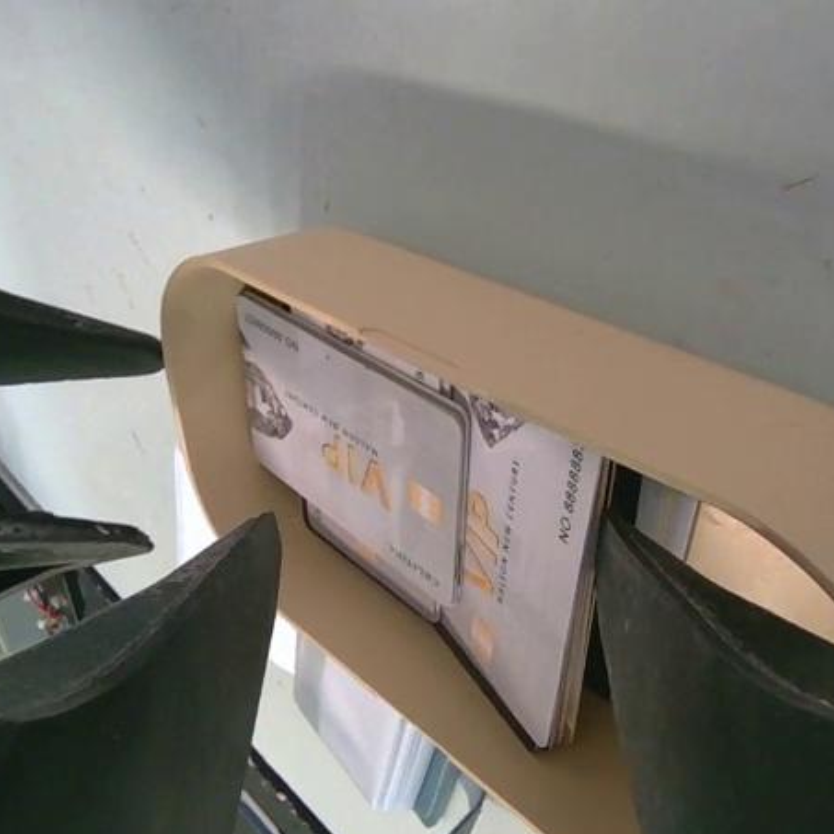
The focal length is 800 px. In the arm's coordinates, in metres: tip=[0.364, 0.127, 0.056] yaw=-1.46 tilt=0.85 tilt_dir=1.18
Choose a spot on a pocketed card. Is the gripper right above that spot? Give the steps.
Pocketed card: at (358, 433)
Spot straight below the gripper: (496, 495)
Offset right in the picture ~ -0.045 m
Offset up in the picture ~ -0.004 m
Picture right, in the arm's axes = (cos(yaw), sin(yaw)) = (cos(-1.46), sin(-1.46)) = (0.111, -0.994)
Picture up, in the arm's axes = (-sin(yaw), cos(yaw)) = (0.994, 0.111)
Move = offset right * picture right + offset up * picture up = -0.045 * (0.111, -0.994) + (-0.004) * (0.994, 0.111) = (-0.009, 0.044) m
New position = tip + move = (0.364, 0.127) + (-0.009, 0.044) = (0.355, 0.171) m
Length of the move = sqrt((-0.009)**2 + 0.044**2) = 0.045 m
Lined up (within 0.02 m)? 0.045 >= 0.02, so no
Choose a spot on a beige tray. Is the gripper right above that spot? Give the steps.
Beige tray: at (704, 428)
Spot straight below the gripper: (496, 495)
Offset right in the picture ~ 0.041 m
Offset up in the picture ~ 0.032 m
Picture right, in the arm's axes = (cos(yaw), sin(yaw)) = (cos(-1.46), sin(-1.46)) = (0.111, -0.994)
Picture up, in the arm's axes = (-sin(yaw), cos(yaw)) = (0.994, 0.111)
Move = offset right * picture right + offset up * picture up = 0.041 * (0.111, -0.994) + 0.032 * (0.994, 0.111) = (0.036, -0.037) m
New position = tip + move = (0.364, 0.127) + (0.036, -0.037) = (0.400, 0.090) m
Length of the move = sqrt(0.036**2 + (-0.037)**2) = 0.052 m
Lined up (within 0.02 m)? 0.052 >= 0.02, so no
